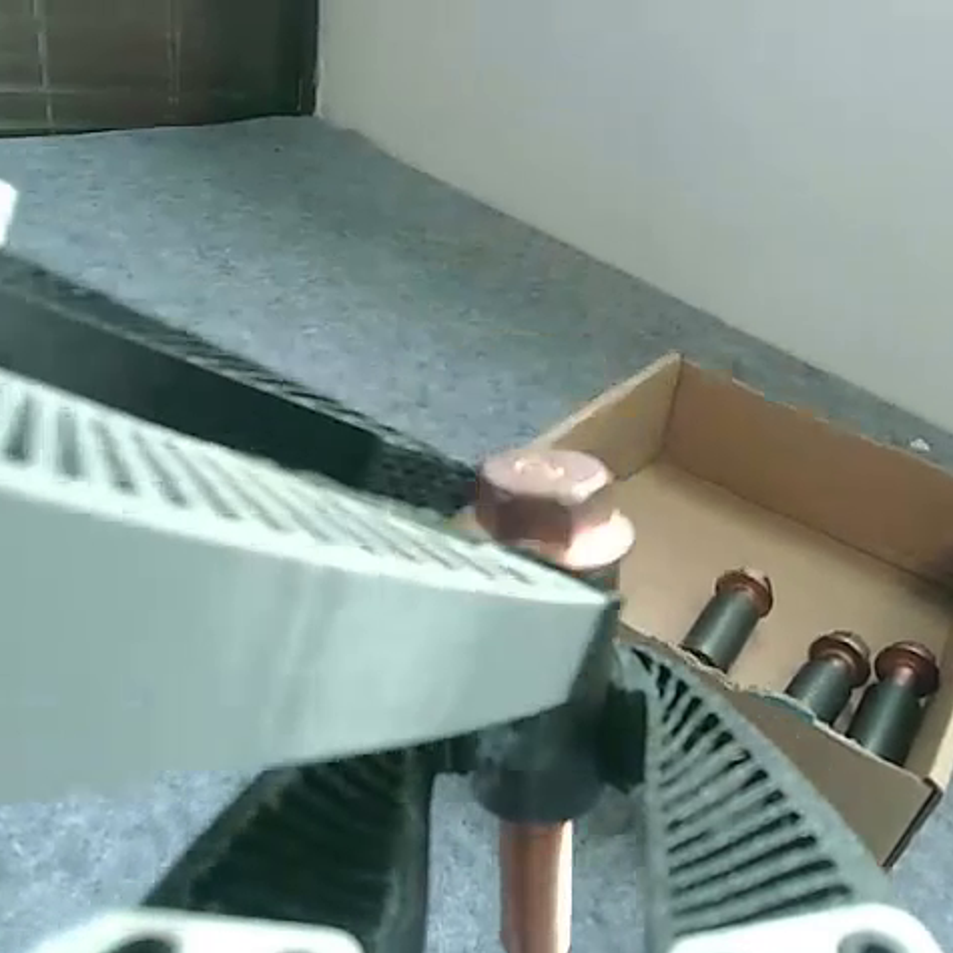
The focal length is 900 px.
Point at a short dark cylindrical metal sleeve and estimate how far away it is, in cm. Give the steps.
Pixel: (739, 602)
Edge pixels: (708, 602), (752, 631)
Span in the image = sqrt((752 - 708)^2 + (631 - 602)^2) = 53 px
Physical span: about 1.7 cm
Distance from the camera = focal length * physical span / span in the image = 900 * 1.7 / 53 = 28.9 cm
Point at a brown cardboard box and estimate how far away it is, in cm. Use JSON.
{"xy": [877, 542], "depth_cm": 35.7}
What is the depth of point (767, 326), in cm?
52.2
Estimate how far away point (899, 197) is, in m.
0.451
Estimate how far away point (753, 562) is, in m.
0.347
